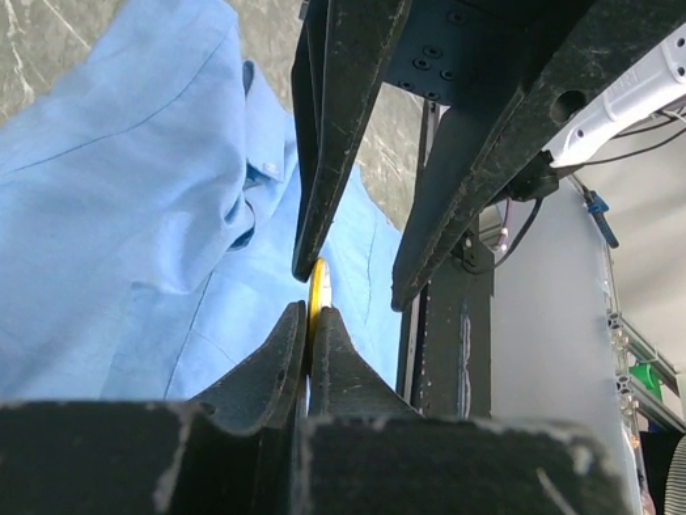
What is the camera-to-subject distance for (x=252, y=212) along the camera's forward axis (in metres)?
0.34

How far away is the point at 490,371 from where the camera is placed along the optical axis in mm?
584

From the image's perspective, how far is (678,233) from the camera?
1200mm

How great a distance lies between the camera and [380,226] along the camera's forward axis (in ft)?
1.65

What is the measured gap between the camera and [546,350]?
2.313 feet

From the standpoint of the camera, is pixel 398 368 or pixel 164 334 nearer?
pixel 164 334

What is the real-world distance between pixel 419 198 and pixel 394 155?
16.84 inches

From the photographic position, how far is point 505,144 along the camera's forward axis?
0.438 feet

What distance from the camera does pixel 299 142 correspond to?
170 millimetres

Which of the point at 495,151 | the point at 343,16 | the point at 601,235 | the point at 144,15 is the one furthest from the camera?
the point at 601,235

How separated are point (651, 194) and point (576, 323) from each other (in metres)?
0.53

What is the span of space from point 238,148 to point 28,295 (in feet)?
0.42

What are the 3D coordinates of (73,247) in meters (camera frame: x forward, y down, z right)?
(0.250, -0.005, -0.133)

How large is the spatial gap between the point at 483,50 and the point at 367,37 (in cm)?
4.9

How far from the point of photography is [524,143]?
133 mm

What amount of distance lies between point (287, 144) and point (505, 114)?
316 mm

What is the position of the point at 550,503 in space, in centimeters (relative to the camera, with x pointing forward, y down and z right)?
(3.1, 1.5, 1.2)

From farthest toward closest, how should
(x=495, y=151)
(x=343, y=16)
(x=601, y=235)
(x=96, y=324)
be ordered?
(x=601, y=235) > (x=96, y=324) > (x=495, y=151) > (x=343, y=16)

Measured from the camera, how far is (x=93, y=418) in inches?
1.33

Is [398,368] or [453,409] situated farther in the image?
[453,409]

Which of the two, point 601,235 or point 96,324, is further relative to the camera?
point 601,235

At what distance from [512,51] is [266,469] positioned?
4.97 inches

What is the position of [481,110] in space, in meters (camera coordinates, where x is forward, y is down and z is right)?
(0.145, -0.042, 0.039)
